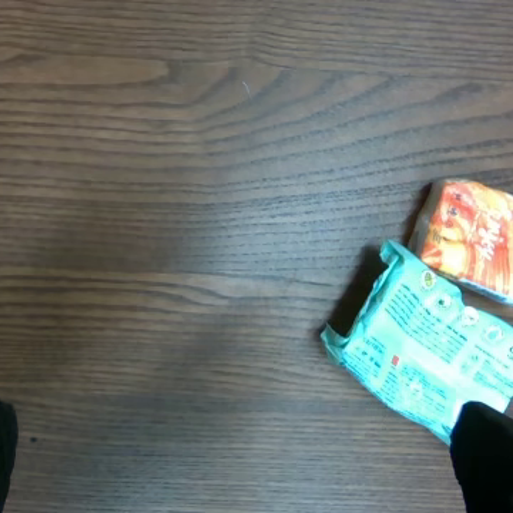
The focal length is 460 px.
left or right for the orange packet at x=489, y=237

The lateral correction needed for the orange packet at x=489, y=237 is to the right.

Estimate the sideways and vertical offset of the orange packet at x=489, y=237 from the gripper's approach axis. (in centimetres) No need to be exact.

The in-plane displacement from the gripper axis to the orange packet at x=489, y=237 amounts to 14 centimetres right and 3 centimetres down.

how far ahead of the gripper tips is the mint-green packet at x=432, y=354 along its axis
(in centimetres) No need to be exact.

Along the tool axis, the mint-green packet at x=432, y=354 sits beyond the tool tip by 13 centimetres.

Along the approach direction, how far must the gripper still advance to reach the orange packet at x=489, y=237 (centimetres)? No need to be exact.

Along where the gripper points, the separation between its tips and the orange packet at x=489, y=237 is 16 centimetres.

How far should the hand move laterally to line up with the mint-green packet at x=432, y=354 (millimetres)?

To line the gripper up with the mint-green packet at x=432, y=354, it needs to move 111 millimetres right.

